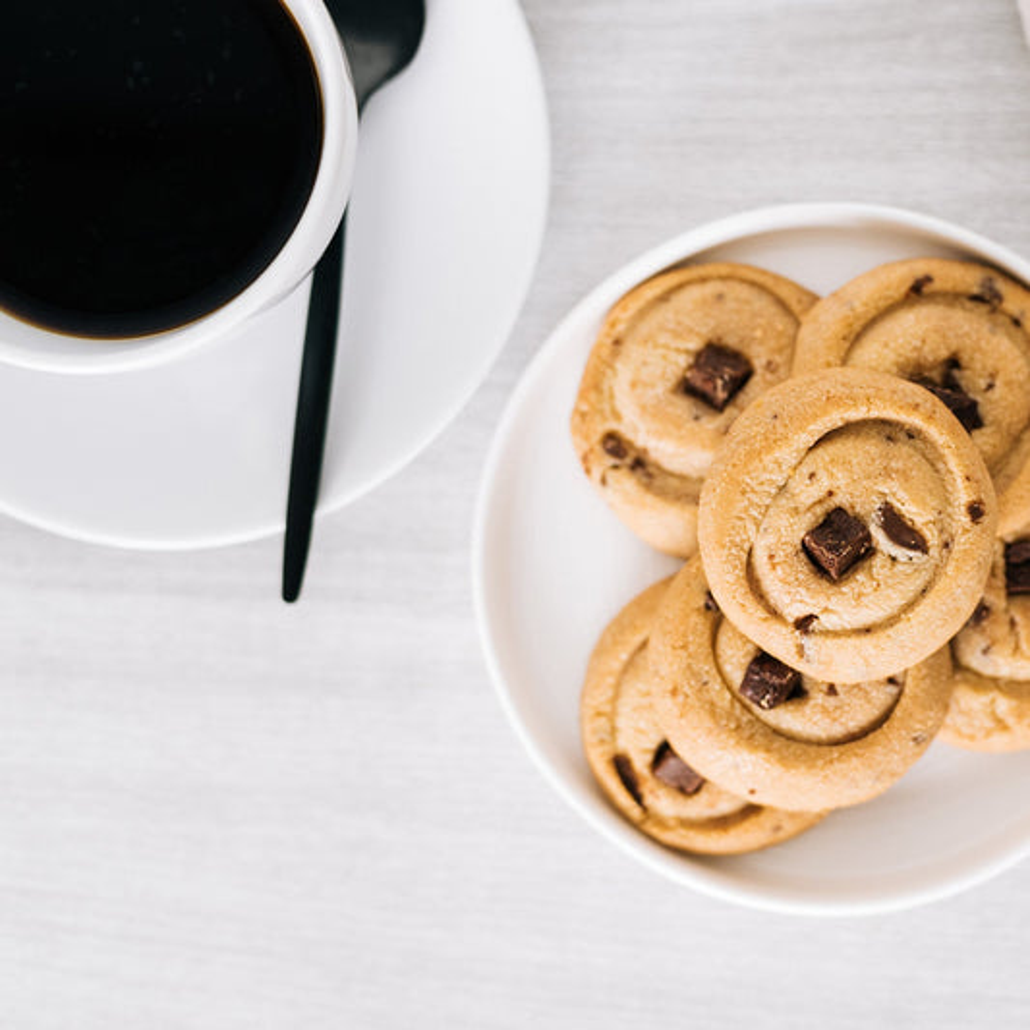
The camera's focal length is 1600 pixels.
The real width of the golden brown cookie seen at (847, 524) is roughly 59 mm.
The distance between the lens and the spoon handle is 336 mm.
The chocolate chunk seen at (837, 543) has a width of 12 mm.
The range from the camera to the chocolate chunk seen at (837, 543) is 302 mm.
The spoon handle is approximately 6 mm in width.
